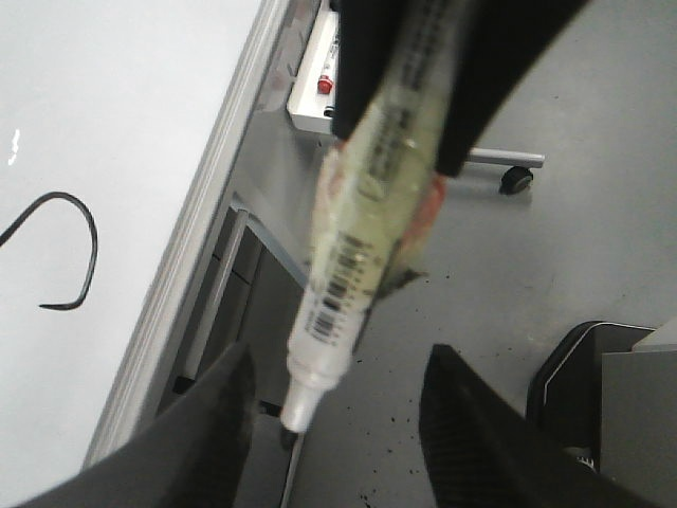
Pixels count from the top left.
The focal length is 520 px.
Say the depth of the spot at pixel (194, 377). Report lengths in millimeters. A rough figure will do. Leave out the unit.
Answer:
385
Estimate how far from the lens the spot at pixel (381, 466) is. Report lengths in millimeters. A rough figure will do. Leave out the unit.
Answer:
981
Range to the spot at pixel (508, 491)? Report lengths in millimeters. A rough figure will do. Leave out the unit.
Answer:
68
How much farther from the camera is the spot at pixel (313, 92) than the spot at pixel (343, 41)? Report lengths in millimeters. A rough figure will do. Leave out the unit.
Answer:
414
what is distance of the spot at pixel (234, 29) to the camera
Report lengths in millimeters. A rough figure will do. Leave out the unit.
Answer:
332
